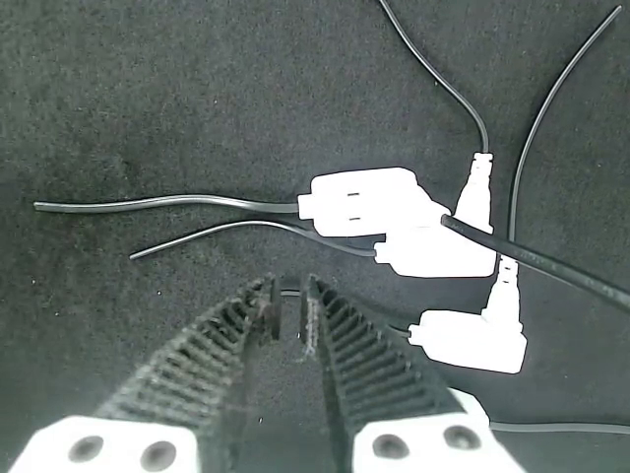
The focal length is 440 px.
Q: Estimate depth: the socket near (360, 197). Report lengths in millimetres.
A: 220mm
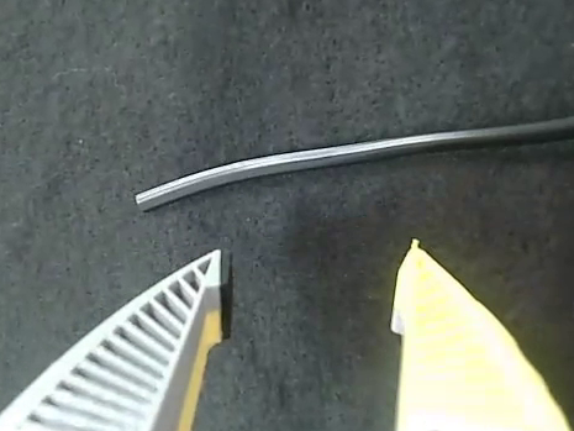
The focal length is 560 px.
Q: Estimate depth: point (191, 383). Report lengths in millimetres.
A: 107mm
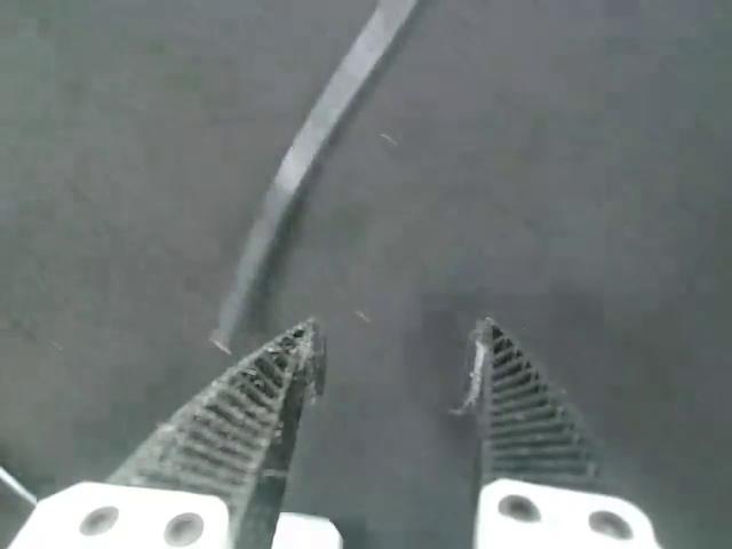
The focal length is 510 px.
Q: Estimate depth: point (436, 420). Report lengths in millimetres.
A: 181mm
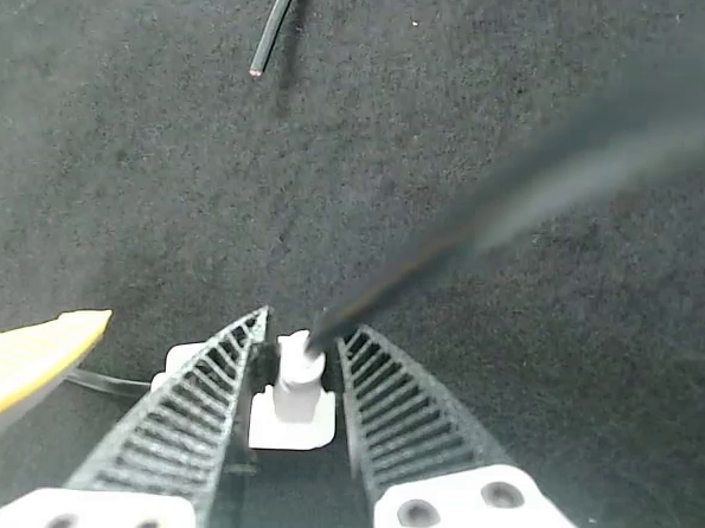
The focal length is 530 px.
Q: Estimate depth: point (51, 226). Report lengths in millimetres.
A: 201mm
